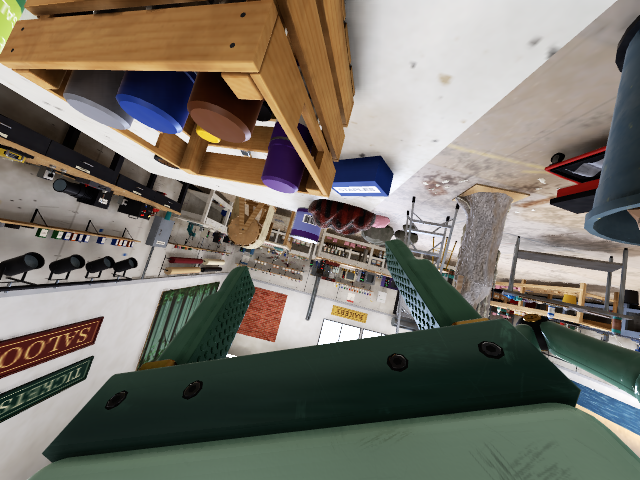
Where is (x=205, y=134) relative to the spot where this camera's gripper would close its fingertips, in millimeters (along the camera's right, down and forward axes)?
(-150, -157, 157)

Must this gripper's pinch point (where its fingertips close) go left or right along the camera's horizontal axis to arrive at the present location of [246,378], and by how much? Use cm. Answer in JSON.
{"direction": "left", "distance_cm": 1.6}

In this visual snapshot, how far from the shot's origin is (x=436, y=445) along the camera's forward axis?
1.50 inches

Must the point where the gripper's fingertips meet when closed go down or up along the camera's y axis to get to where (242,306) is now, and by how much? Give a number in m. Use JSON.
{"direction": "down", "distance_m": 0.021}

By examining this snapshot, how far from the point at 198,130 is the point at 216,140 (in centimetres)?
2.4

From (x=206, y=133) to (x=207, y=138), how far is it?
0.049ft

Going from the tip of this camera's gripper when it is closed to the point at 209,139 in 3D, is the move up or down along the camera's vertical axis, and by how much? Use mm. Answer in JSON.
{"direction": "up", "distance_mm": 156}

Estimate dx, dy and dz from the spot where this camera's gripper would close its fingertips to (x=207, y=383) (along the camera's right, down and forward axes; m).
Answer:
(-0.027, 0.019, -0.093)

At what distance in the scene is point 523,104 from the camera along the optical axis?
1.349 meters

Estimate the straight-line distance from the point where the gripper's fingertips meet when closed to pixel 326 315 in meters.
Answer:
10.363

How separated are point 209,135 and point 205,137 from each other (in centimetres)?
1.3

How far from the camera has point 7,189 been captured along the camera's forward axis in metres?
2.396

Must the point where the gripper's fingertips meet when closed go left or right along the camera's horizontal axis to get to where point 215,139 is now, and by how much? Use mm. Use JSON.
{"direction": "left", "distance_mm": 140}

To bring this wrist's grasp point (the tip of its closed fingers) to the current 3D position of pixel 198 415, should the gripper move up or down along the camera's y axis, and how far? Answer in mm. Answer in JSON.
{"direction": "down", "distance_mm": 21}

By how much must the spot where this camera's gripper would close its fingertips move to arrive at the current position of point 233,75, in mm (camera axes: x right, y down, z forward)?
(-60, -135, 15)

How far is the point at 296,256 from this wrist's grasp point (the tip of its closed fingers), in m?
9.975

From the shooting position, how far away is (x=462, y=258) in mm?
2447

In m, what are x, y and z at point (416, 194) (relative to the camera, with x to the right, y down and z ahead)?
(1.216, -0.573, 2.930)

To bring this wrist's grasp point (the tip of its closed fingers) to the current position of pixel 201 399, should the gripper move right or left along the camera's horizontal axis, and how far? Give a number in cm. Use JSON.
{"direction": "left", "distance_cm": 2.6}

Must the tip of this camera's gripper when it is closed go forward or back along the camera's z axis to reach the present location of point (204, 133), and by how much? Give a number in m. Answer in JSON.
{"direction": "forward", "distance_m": 0.155}
